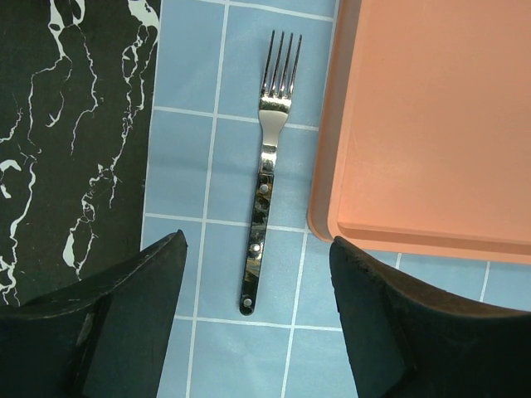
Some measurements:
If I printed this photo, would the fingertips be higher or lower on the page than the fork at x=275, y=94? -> lower
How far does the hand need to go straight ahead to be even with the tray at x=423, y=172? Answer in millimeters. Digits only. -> 98
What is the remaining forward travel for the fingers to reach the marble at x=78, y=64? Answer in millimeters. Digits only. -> 145
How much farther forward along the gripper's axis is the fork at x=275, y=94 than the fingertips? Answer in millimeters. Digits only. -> 137
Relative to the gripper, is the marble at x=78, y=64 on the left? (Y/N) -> Y
